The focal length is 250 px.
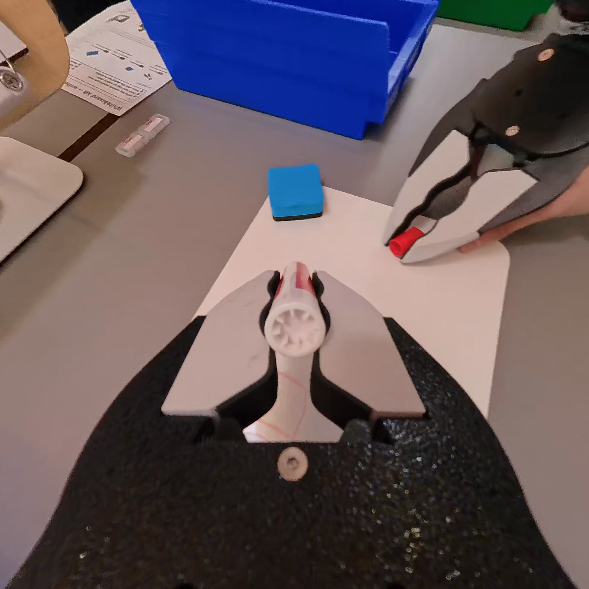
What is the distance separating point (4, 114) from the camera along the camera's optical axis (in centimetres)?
17.7

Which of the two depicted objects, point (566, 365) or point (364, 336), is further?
point (566, 365)

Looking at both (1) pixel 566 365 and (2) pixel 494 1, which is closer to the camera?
(1) pixel 566 365

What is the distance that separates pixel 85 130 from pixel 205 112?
15.2 cm

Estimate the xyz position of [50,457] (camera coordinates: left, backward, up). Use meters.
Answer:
(0.172, -0.174, -0.115)

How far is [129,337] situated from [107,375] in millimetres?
31

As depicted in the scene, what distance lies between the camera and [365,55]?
210 mm

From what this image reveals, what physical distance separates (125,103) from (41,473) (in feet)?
1.348

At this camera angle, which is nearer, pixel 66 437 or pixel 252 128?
pixel 66 437

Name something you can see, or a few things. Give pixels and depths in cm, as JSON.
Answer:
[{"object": "grey table", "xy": [133, 255], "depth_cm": 23.7}]

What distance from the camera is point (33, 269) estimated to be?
23.4cm

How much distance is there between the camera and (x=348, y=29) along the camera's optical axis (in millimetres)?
200

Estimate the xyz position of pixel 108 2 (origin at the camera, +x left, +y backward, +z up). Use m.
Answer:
(0.650, -0.863, 1.020)

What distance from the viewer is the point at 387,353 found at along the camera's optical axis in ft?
0.258

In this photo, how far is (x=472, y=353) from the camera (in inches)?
7.49

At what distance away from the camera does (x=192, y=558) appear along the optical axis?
3.8 centimetres

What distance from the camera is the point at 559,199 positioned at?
16.8 cm

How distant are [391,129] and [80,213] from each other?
1.175ft
